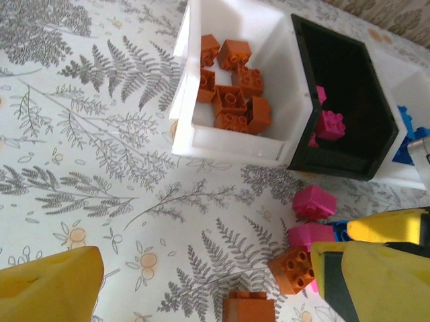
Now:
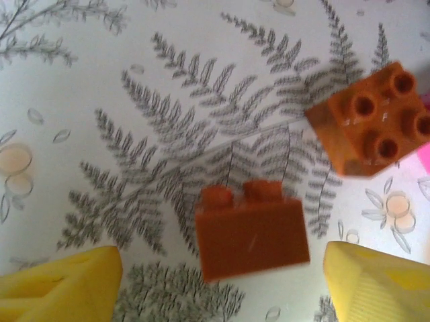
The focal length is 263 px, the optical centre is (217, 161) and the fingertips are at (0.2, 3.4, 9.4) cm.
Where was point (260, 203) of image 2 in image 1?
[259, 299]
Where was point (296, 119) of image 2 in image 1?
[267, 267]
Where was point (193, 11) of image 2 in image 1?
[233, 212]
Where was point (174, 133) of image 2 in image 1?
[218, 263]
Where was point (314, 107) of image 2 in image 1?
[275, 263]
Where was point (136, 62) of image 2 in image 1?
[208, 227]
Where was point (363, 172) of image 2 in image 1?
[293, 294]
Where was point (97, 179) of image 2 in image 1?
[182, 278]
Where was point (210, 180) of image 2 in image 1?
[230, 288]
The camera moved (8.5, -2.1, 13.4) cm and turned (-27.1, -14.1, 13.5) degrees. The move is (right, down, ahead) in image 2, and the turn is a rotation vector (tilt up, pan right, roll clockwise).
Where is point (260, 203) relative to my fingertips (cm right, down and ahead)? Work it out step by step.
Match in image 1: (259, 299)
Lens distortion: small
With the camera's turn undone = (259, 299) rotated by (27.1, 14.1, -13.5) degrees = (338, 149)
Parallax in x = 338 − 260 = 78 px
Pixels from centre = 338 − 217 = 121 px
Depth = (focal length × move right − pixels from centre × move ahead) ÷ parallax = (263 × 8.5 − 121 × 13.4) ÷ 78 = (2235.5 − 1621.4) ÷ 78 = 614.1 ÷ 78 = 7.9 cm
Right of the camera = (x − centre x) × depth ÷ focal length = (260 − 217) × 7.9 ÷ 263 = 1.3 cm
Down from the camera = (y − centre y) × depth ÷ focal length = (203 − 161) × 7.9 ÷ 263 = 1.3 cm
From the fingertips = (right, down, depth) − fingertips = (1.3, 1.3, 7.9) − (0.2, 3.4, 9.4) = (1.1, -2.1, -1.5) cm
Would closing now pinch that exact spot? no
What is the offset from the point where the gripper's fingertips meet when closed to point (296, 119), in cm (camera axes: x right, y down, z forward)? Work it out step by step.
Match in image 1: (267, 267)
Lens distortion: small
With the camera's turn undone = (267, 267) rotated by (27.1, 14.1, -13.5) degrees = (344, 118)
Parallax in x = 344 − 296 = 48 px
Pixels from centre = 344 − 217 = 127 px
Depth = (focal length × move right − pixels from centre × move ahead) ÷ parallax = (263 × 8.5 − 127 × 13.4) ÷ 48 = (2235.5 − 1701.8) ÷ 48 = 533.7 ÷ 48 = 11.1 cm
Right of the camera = (x − centre x) × depth ÷ focal length = (296 − 217) × 11.1 ÷ 263 = 3.3 cm
Down from the camera = (y − centre y) × depth ÷ focal length = (119 − 161) × 11.1 ÷ 263 = -1.8 cm
From the fingertips = (right, down, depth) − fingertips = (3.3, -1.8, 11.1) − (0.2, 3.4, 9.4) = (3.1, -5.2, 1.7) cm
Would closing now pinch that exact spot? no
